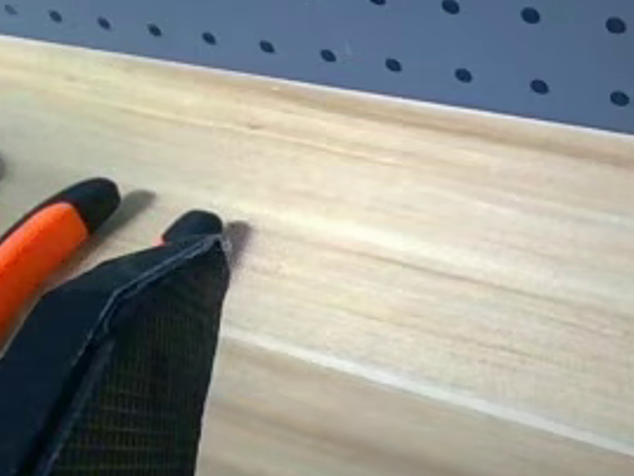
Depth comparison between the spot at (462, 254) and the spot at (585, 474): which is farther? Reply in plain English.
The farther one is the spot at (462, 254).
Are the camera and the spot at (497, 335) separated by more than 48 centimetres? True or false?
False
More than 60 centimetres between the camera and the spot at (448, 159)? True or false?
False
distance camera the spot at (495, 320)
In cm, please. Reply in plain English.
That's 23.5 centimetres.
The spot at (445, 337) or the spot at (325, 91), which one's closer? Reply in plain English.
The spot at (445, 337).
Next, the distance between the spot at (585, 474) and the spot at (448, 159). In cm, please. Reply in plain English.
Estimated: 11.2 centimetres.
